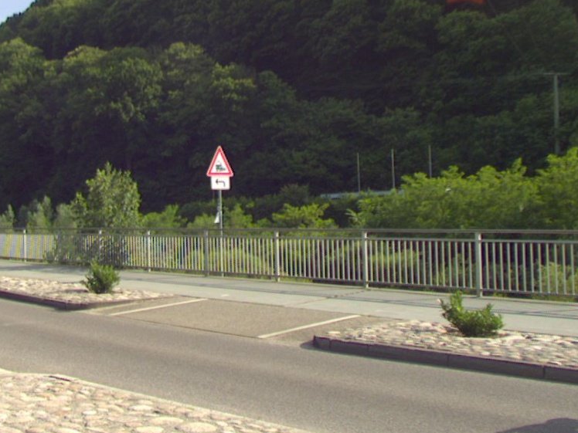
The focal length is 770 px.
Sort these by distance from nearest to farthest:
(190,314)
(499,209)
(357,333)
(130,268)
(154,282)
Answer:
(357,333) → (190,314) → (154,282) → (130,268) → (499,209)

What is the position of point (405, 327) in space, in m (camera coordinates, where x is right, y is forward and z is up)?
(1.62, 11.94, -1.58)

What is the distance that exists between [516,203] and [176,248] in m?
34.7

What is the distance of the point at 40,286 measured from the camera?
18.3 m

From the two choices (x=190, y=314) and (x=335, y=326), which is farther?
(x=190, y=314)

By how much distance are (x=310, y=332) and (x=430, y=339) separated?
2.02 metres

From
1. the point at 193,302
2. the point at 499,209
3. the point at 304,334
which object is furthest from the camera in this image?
the point at 499,209

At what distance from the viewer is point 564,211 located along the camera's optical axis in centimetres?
4932

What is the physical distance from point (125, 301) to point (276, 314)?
11.1ft

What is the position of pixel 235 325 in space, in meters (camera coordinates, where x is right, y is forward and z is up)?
(-0.88, 12.50, -1.69)

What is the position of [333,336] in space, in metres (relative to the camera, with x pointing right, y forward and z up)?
(0.58, 11.48, -1.67)

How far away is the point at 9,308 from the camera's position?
48.7ft

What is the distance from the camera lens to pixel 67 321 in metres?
12.6

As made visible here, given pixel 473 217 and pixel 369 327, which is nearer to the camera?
pixel 369 327

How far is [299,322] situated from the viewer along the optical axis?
12761 millimetres

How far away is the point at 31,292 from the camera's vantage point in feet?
55.1

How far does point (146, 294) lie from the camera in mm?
16735

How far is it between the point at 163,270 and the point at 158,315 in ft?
29.6

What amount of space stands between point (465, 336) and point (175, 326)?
14.0 feet

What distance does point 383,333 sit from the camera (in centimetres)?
1090

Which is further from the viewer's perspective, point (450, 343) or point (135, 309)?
point (135, 309)

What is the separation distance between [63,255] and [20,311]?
10.5 metres

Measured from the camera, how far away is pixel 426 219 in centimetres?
5500
